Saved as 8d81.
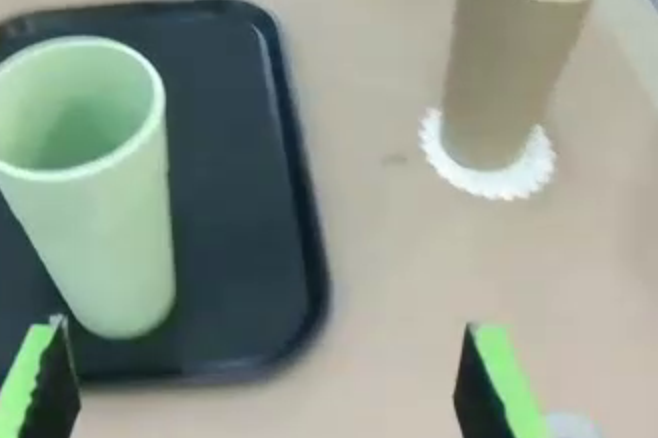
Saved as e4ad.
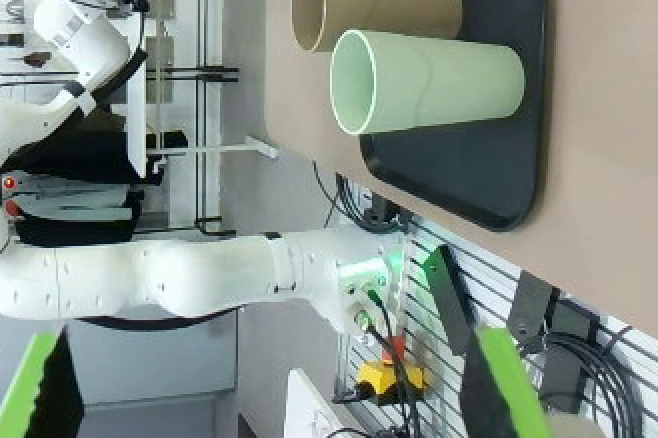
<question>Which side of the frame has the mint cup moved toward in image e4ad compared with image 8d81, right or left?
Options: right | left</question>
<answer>right</answer>
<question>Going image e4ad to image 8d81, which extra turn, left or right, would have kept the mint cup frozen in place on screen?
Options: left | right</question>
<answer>left</answer>
